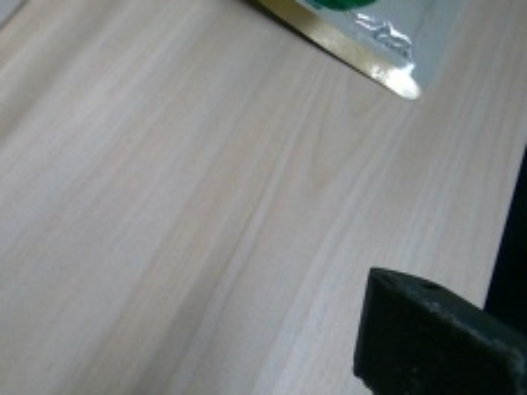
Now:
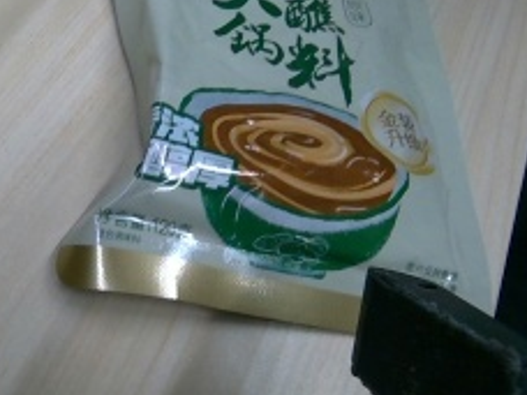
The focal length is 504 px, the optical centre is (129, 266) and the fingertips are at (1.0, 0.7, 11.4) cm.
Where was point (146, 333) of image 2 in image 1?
[172, 339]
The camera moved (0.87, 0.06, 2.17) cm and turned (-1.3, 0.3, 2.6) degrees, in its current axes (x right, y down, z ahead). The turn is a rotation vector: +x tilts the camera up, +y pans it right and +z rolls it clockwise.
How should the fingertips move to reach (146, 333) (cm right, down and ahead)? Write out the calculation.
Same point in image 1: (172, 339)
Lens distortion: small
Without the rotation = (172, 339) rotated by (1.3, -0.3, -2.6) degrees = (172, 325)
Shift in x = 172 - 146 = 26 px
Pixels from centre = 172 - 129 = 43 px
Depth = (focal length * move right - pixels from centre * move ahead) / shift = (504 * 0.87 - 43 * 2.17) / 26 = (438.48 - 93.31) / 26 = 345.17 / 26 = 13.3 cm
Right of the camera = (x - centre x) * depth / focal length = (146 - 129) * 13.3 / 504 = 0.4 cm
Down from the camera = (y - centre y) * depth / focal length = (333 - 266) * 13.3 / 504 = 1.8 cm
Offset = (right, down, depth) - fingertips = (0.4, 1.8, 13.3) - (1.0, 0.7, 11.4) = (-0.6, 1.1, 1.9) cm
Would closing now pinch that exact spot? no
